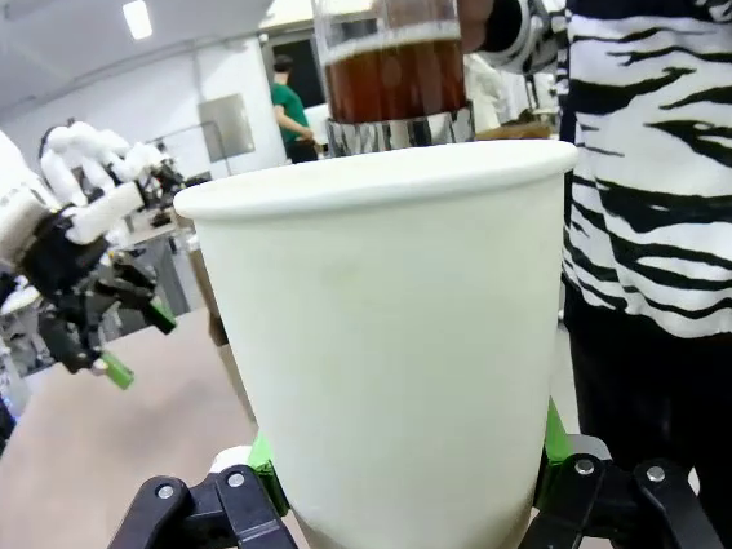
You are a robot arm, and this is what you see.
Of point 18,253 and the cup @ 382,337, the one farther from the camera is point 18,253.
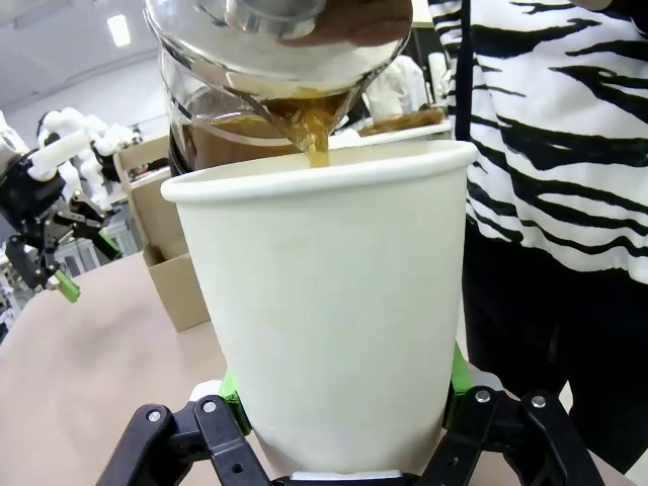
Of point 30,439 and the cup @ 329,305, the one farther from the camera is point 30,439.
